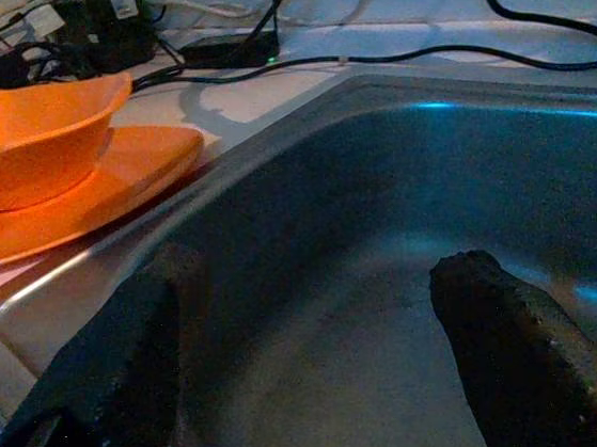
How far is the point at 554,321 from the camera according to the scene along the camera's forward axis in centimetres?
7.1

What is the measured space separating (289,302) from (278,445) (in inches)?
4.49

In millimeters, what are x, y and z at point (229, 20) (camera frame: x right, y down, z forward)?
(-96, -278, 587)

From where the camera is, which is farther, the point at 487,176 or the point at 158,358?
the point at 487,176

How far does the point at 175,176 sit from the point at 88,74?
44.8 centimetres

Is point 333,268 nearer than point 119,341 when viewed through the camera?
No

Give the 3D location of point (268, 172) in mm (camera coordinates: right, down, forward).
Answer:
(-24, -40, 339)

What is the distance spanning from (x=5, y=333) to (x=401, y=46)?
1.416 feet

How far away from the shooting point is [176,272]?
3.38 inches

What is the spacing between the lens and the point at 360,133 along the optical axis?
0.386 metres

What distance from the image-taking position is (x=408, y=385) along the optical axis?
1.112 ft

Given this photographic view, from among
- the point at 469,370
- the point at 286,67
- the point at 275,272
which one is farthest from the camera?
the point at 286,67

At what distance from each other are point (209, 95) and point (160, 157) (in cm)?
17.6

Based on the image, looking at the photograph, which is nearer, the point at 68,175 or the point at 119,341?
the point at 119,341

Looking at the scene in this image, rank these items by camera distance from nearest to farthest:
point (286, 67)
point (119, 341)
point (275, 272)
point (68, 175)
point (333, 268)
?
point (119, 341)
point (68, 175)
point (275, 272)
point (333, 268)
point (286, 67)

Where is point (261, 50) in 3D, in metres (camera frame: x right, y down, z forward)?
(-0.048, -0.217, 0.539)

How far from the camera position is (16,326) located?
21.3 cm

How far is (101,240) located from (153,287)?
0.207 m

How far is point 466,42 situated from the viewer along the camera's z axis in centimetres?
41.9

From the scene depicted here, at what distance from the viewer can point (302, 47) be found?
534 mm

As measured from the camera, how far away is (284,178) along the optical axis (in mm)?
351

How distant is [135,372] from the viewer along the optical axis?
0.206 feet
